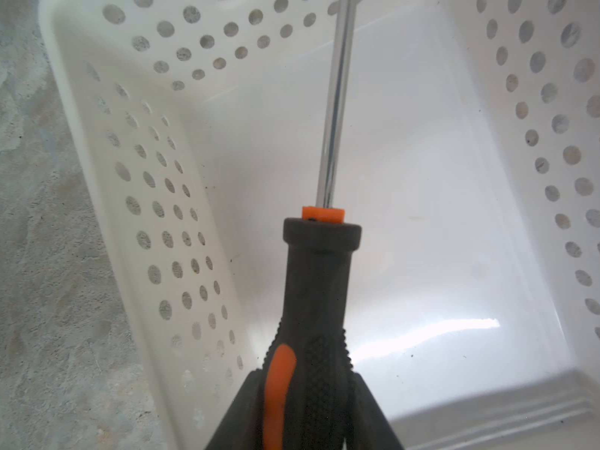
Tell me if point (405, 387) is farther away than point (206, 430). (Y/N)
Answer:
Y
If I'm looking through this camera, how far away is point (573, 130)? Reply in plain English.
Answer:
About 0.113 m from the camera.
Point (24, 163) is less than 0.39 m from camera, true? (Y/N)
Answer:
Y
Say the depth of point (134, 432). Reply in plain English.
Answer:
That's 0.185 m.
dist point (134, 432) to point (573, 130)? Reply in plain English.
Answer:
Somewhere around 0.316 m.
Tell me how far into the scene point (395, 33) sits, measured from the camera. Reply in plain English.
Answer:
Roughly 0.161 m from the viewpoint.
What's the camera depth reading for point (504, 164)? Reply in plain English.
Answer:
Point (504, 164) sits about 0.148 m away.
